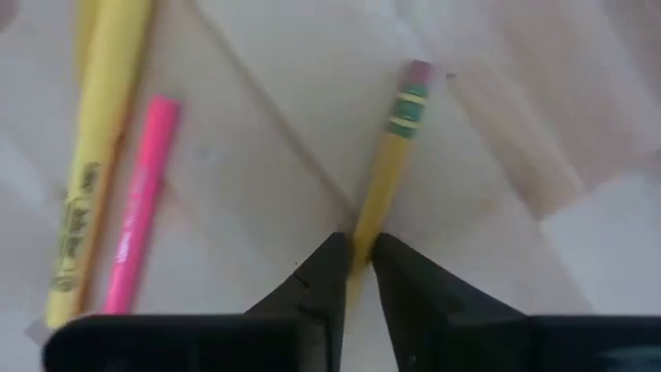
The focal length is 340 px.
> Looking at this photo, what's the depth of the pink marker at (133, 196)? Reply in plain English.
Depth: 10.0 cm.
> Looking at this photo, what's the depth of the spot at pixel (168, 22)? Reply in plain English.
Depth: 9.1 cm.
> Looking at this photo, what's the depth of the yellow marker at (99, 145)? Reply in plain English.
Depth: 9.9 cm.
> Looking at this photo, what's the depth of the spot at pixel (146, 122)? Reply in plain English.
Depth: 9.7 cm.
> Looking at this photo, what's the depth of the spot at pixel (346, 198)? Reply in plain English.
Depth: 10.0 cm.
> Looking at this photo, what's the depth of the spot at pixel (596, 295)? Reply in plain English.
Depth: 10.7 cm.
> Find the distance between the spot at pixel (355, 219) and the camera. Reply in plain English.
Looks like 10.2 cm.
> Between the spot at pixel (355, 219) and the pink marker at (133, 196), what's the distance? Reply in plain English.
Around 6.7 cm, point to point.
